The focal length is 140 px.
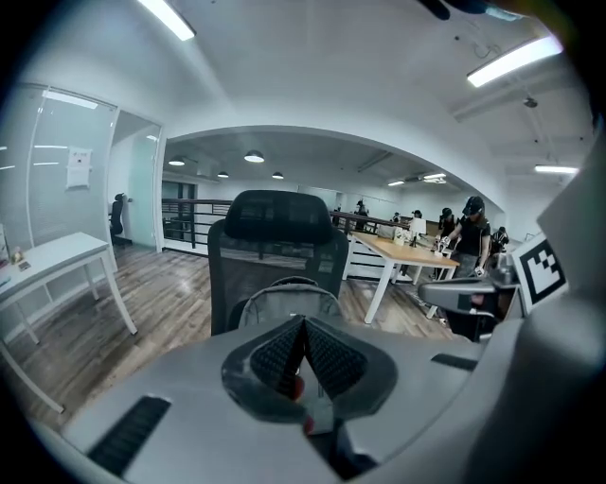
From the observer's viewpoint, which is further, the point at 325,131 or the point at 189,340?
the point at 325,131

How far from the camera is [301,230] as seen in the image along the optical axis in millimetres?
473

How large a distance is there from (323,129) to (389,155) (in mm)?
3359

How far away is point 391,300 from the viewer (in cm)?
170.1

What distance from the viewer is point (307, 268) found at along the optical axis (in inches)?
19.69

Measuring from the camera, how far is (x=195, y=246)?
2.373 m

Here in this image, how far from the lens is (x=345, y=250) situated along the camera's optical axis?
52.6 centimetres

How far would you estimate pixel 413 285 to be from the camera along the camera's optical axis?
211.2cm

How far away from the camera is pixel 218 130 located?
1.793 m

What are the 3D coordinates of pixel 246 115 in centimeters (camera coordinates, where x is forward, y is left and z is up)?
(168.0, 86.6, 198.1)

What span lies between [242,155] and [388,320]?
6.293 m

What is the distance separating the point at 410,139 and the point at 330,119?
1.331 metres

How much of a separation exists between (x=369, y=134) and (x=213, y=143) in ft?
15.764

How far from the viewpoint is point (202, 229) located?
8.707 ft

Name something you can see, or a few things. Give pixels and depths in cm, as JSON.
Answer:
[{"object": "bag", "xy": [289, 298], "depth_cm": 40.8}]

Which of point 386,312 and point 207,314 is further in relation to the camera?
point 386,312

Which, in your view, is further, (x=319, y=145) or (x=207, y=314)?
(x=319, y=145)

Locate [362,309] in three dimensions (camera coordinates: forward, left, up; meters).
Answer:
(1.508, -0.695, -0.779)
